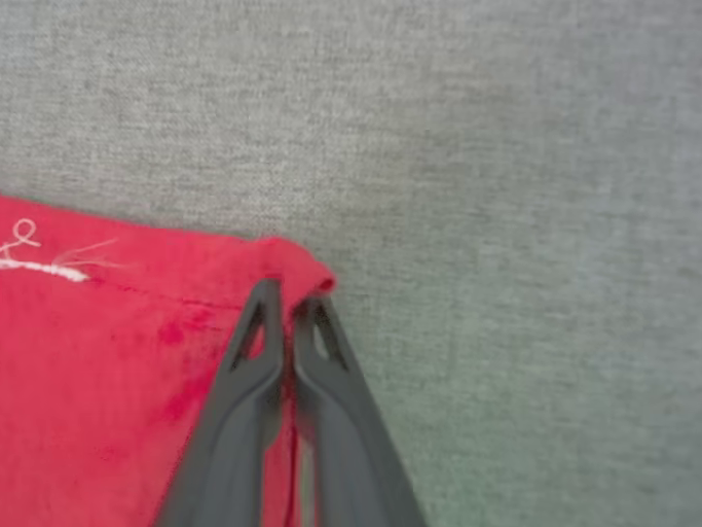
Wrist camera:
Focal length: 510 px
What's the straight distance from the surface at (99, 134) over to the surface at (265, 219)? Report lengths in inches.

1.9

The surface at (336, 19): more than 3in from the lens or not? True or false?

True

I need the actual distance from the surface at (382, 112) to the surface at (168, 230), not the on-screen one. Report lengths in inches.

2.3

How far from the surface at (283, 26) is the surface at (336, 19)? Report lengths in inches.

0.5

